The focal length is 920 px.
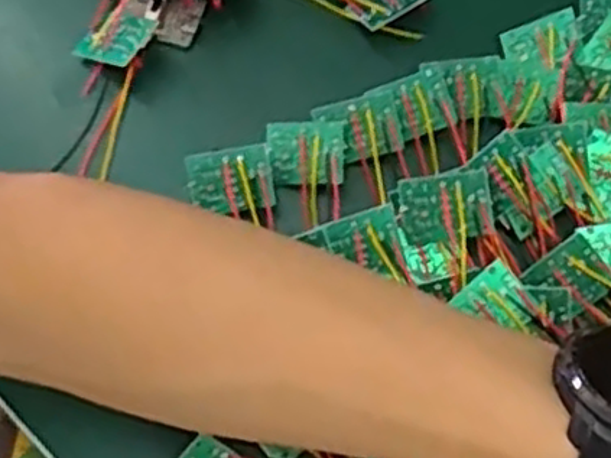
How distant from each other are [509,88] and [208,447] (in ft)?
0.624

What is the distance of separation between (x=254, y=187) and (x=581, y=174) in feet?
0.446

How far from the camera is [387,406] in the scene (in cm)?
29.2

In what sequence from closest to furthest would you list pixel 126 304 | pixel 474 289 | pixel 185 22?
pixel 126 304 → pixel 474 289 → pixel 185 22

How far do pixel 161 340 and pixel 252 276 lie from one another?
0.112ft

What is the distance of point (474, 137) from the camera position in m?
0.394

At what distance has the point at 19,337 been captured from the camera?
304 mm

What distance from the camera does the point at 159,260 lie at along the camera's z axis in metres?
0.303

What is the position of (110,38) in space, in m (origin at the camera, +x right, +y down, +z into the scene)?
(-0.086, -0.085, 0.415)

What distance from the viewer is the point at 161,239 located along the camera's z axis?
308 millimetres

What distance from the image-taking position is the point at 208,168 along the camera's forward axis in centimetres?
39.0

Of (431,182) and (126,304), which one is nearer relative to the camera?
(126,304)

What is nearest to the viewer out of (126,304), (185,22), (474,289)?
(126,304)

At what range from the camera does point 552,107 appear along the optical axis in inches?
15.18

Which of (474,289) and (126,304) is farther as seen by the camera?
(474,289)

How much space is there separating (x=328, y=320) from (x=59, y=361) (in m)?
0.089

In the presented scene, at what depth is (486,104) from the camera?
39.1 cm

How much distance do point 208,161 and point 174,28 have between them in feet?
0.232

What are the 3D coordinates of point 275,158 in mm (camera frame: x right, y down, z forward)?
(-13, -30, 392)

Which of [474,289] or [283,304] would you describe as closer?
[283,304]

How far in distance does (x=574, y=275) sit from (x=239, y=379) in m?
0.142

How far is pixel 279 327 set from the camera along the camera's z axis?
29.4 cm

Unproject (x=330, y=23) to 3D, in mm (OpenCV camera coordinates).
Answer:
(11, -92, 408)
